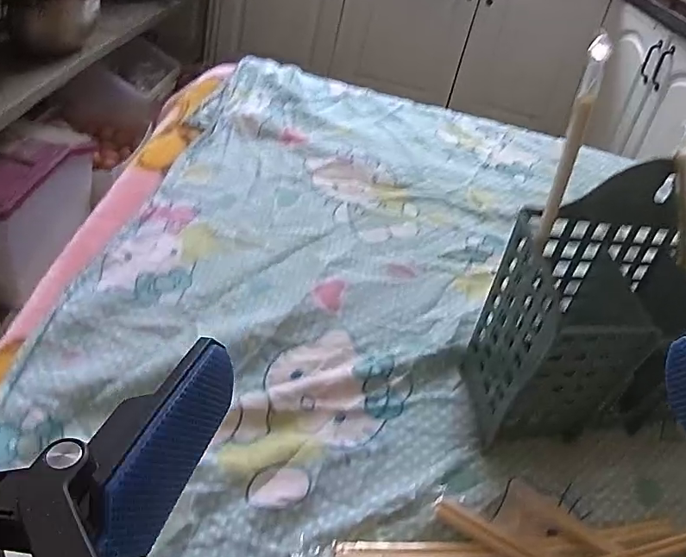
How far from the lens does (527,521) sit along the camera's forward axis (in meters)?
0.254

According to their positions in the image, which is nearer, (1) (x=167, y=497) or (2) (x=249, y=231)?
(1) (x=167, y=497)

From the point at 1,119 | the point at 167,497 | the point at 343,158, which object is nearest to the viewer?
the point at 167,497

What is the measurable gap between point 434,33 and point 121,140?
0.993 meters

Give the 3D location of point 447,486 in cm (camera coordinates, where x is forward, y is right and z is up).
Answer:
(26.7, 5.1, -11.3)

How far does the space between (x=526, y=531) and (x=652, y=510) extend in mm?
86

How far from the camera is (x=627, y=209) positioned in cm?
26.1

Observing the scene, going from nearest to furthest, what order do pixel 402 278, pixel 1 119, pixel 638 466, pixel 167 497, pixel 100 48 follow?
pixel 167 497
pixel 638 466
pixel 402 278
pixel 1 119
pixel 100 48

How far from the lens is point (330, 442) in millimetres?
280

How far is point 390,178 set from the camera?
18.85 inches

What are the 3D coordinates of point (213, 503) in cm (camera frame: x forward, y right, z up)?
(24.2, -6.7, -11.2)

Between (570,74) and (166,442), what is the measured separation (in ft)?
5.852

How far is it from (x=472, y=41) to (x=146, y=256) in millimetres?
1475

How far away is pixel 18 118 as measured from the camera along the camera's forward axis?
2.930 feet

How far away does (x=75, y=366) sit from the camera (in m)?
0.280

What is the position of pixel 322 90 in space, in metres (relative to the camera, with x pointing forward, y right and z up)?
(0.591, -0.028, 0.215)

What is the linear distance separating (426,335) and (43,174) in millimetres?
753

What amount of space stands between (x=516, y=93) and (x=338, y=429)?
5.270 ft

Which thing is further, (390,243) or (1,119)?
(1,119)

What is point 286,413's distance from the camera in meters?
0.290

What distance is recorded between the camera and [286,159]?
480mm

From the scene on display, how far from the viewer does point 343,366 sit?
1.049ft

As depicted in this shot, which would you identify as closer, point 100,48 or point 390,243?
point 390,243
